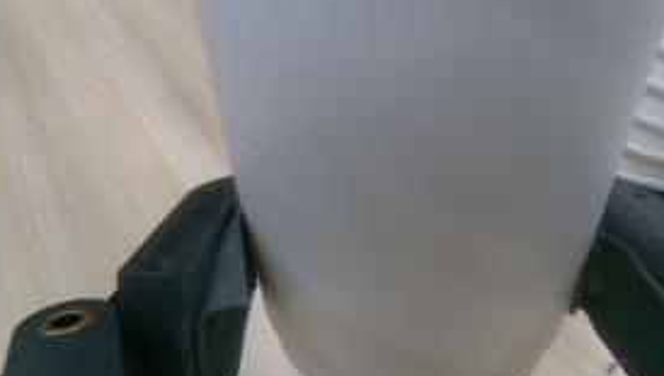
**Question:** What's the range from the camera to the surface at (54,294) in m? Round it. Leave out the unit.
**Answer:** 0.17

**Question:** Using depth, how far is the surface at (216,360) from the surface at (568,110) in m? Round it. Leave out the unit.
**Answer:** 0.05

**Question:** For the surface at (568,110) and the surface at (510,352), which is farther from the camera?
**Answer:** surface at (510,352)

